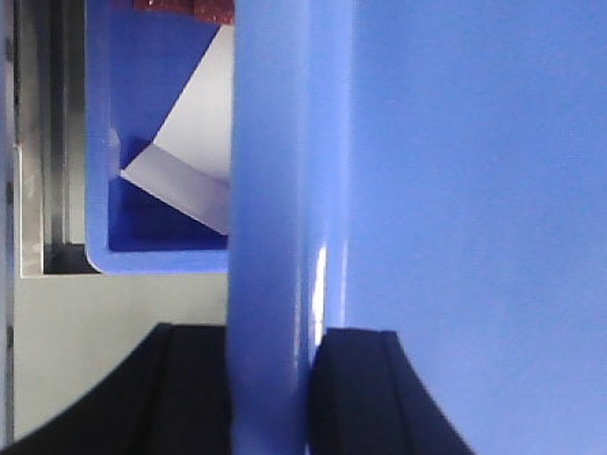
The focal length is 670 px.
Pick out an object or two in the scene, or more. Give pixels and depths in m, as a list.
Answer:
- blue tray (520, 205): 0.177 m

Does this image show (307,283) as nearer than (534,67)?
Yes

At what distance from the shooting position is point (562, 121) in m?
0.178

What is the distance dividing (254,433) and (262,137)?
0.145 ft

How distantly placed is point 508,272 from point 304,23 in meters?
0.101

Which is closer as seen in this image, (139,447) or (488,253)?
(139,447)

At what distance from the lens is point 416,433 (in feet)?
0.274

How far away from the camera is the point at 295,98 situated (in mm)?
102

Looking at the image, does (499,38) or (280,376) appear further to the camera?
(499,38)

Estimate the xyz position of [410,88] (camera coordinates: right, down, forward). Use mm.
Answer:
(27, -35, 172)

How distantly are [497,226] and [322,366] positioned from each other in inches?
3.65

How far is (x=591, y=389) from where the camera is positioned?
0.179 m

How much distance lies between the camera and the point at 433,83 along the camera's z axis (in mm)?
173

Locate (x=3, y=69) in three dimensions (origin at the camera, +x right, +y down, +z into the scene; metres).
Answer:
(-0.093, -0.049, 0.203)

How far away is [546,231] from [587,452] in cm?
5.8

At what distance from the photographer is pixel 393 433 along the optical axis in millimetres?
83

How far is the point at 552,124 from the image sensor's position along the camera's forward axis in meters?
0.177

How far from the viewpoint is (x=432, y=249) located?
0.578 ft
